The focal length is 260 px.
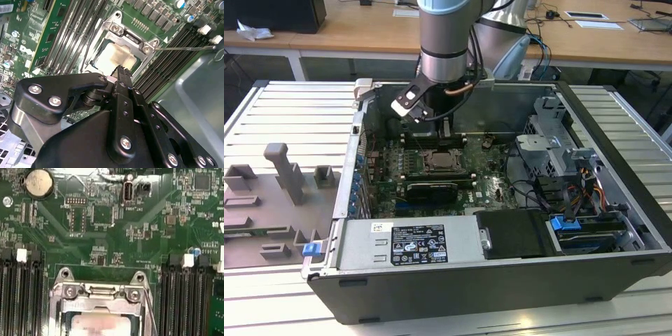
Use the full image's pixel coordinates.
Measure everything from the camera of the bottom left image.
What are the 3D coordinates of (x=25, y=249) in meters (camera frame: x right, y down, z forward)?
(-0.059, -0.002, 0.174)

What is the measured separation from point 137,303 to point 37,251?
0.08 metres

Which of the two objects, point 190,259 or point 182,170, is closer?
point 190,259

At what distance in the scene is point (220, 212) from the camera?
20.6 centimetres

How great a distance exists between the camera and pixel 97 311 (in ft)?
0.62

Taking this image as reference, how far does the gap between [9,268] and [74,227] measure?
0.185ft

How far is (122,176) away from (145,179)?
1.8cm

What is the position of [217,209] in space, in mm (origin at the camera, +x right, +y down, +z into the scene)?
(79, -32, 206)

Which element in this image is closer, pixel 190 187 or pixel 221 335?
pixel 221 335

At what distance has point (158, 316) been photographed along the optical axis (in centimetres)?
19.8

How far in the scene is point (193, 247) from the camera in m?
0.20

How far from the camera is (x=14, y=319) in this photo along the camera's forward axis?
0.616ft

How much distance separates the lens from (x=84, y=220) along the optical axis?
19.6 cm

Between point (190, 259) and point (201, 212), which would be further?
point (201, 212)

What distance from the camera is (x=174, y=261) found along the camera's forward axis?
18.5cm

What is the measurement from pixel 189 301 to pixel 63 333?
95mm

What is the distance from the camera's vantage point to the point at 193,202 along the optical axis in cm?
20.4
